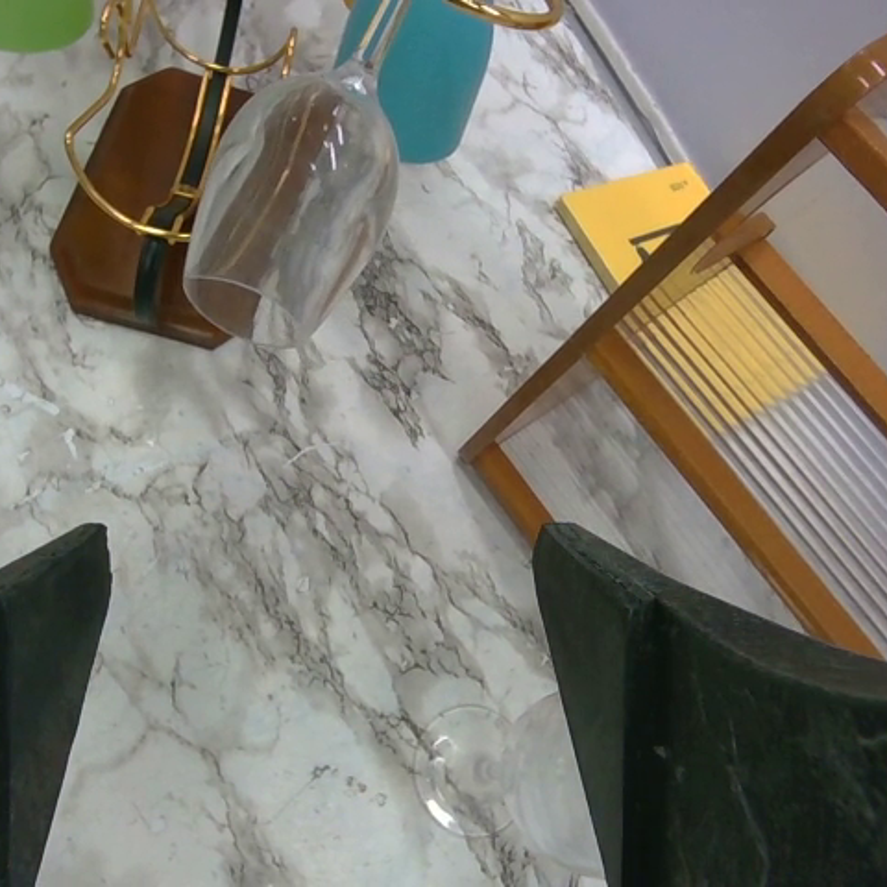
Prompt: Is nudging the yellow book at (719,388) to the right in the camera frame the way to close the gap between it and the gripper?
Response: no

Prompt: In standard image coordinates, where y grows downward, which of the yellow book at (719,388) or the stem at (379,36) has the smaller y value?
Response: the stem

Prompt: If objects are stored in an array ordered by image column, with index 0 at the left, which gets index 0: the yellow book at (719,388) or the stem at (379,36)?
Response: the stem

